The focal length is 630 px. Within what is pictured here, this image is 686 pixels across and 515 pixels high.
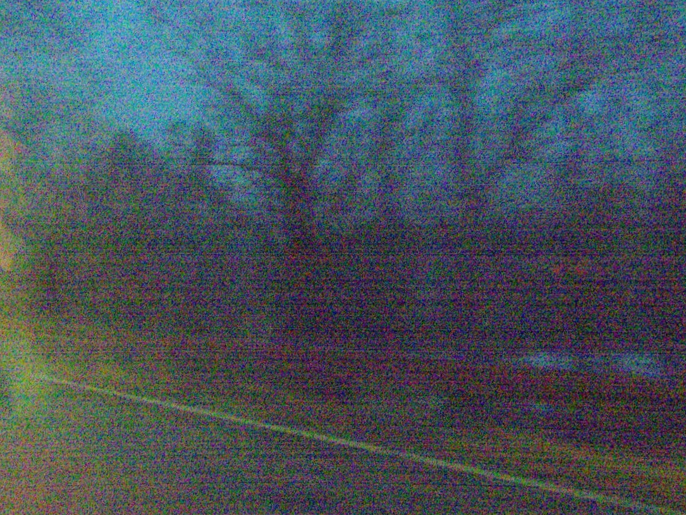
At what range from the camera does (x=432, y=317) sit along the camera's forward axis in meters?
46.3

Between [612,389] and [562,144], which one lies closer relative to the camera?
[612,389]

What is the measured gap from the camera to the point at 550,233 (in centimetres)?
3215

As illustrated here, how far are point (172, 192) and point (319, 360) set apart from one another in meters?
21.8

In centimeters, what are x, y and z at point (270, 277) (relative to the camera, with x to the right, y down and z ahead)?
(-394, 105, 3388)

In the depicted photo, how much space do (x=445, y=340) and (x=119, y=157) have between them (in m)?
30.9

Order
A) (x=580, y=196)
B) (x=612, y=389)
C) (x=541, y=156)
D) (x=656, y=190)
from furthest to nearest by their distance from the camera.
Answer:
(x=541, y=156)
(x=656, y=190)
(x=580, y=196)
(x=612, y=389)

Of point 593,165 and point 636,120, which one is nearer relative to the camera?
point 593,165

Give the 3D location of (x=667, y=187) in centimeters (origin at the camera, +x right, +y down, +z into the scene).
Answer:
(1788, -374, 3684)

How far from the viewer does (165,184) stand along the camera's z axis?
50.1m

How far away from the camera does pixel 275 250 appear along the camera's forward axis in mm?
35400

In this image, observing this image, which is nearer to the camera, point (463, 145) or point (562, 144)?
point (463, 145)

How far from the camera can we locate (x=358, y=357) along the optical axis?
32049 millimetres

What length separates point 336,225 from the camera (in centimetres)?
3301

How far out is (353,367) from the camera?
1334 inches

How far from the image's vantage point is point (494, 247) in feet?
111

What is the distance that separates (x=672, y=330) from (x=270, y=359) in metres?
20.0

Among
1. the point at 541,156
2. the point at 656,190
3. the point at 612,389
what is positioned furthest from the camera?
the point at 541,156

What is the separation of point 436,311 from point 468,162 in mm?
15480

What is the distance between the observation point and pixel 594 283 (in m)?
35.5

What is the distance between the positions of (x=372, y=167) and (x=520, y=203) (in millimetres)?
7872

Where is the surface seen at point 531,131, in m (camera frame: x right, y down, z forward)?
(9.27, -6.05, 32.44)

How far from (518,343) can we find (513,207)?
848 cm
